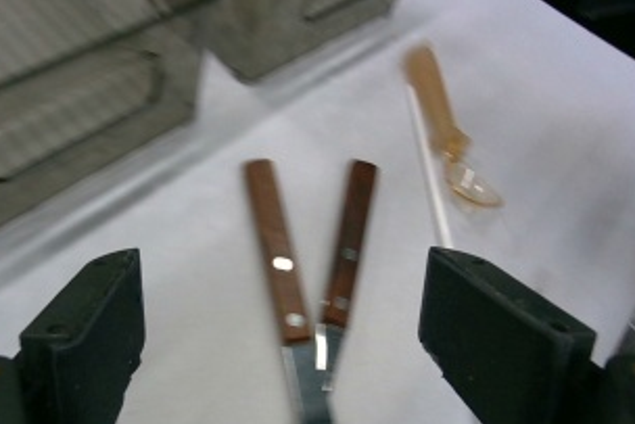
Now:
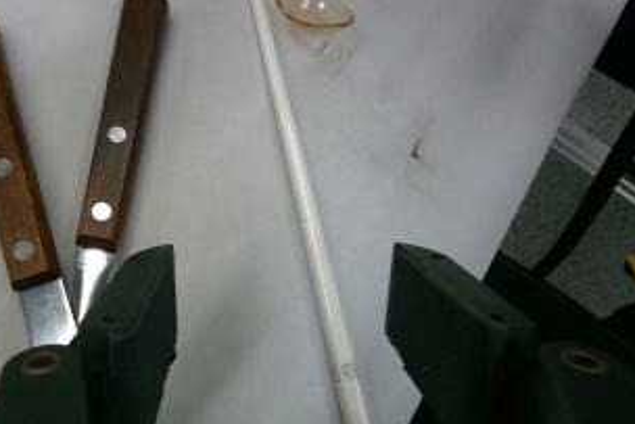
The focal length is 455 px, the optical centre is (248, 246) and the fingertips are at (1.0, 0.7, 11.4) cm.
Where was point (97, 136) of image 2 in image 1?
[336, 252]
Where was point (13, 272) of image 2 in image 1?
[286, 333]
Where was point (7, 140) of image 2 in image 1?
[281, 245]
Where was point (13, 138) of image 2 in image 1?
[285, 245]
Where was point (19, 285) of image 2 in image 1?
[290, 342]
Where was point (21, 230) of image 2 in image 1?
[293, 306]
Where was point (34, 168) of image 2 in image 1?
[298, 268]
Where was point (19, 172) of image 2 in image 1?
[292, 269]
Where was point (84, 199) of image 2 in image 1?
[328, 293]
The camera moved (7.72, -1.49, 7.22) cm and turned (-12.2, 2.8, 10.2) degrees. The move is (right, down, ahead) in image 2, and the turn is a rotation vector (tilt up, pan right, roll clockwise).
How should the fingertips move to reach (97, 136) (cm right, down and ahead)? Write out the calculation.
Match in image 1: (336, 252)
Lens distortion: small
Corrected for the turn = (336, 252) rotated by (12.2, -2.8, -10.2) degrees = (306, 141)
Shift in x = 306 - 97 = 209 px
Pixels from centre = 306 - 248 = 58 px
Depth = (focal length × move right - pixels from centre × move ahead) / shift = (455 × 7.72 - 58 × 7.22) / 209 = (3512.6 - 418.76) / 209 = 3093.84 / 209 = 14.8 cm
Right of the camera = (x - centre x) × depth / focal length = (97 - 248) × 14.8 / 455 = -4.9 cm
Down from the camera = (y - centre y) × depth / focal length = (136 - 246) × 14.8 / 455 = -3.6 cm
From the fingertips = (right, down, depth) - fingertips = (-4.9, -3.6, 14.8) - (1.0, 0.7, 11.4) = (-5.9, -4.3, 3.4) cm
Between the fingers? no
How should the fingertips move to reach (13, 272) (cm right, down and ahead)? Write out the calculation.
Match in image 1: (286, 333)
Lens distortion: small
Corrected for the turn = (286, 333) rotated by (12.2, -2.8, -10.2) degrees = (269, 229)
Shift in x = 269 - 13 = 256 px
Pixels from centre = 269 - 248 = 21 px
Depth = (focal length × move right - pixels from centre × move ahead) / shift = (455 × 7.72 - 21 × 7.22) / 256 = (3512.6 - 151.62) / 256 = 3360.98 / 256 = 13.1 cm
Right of the camera = (x - centre x) × depth / focal length = (13 - 248) × 13.1 / 455 = -6.8 cm
Down from the camera = (y - centre y) × depth / focal length = (272 - 246) × 13.1 / 455 = 0.7 cm
From the fingertips = (right, down, depth) - fingertips = (-6.8, 0.7, 13.1) - (1.0, 0.7, 11.4) = (-7.8, 0.0, 1.7) cm
Between the fingers? no
